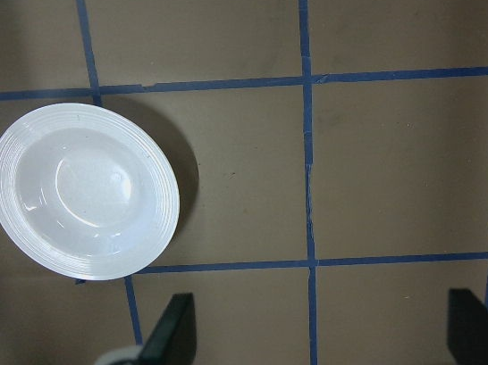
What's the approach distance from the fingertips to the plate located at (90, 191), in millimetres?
346 mm.

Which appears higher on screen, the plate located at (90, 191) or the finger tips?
The plate located at (90, 191).

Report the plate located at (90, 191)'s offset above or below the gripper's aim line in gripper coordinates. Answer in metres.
0.030 m down.

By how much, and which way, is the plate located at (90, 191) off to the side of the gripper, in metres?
0.254 m left.

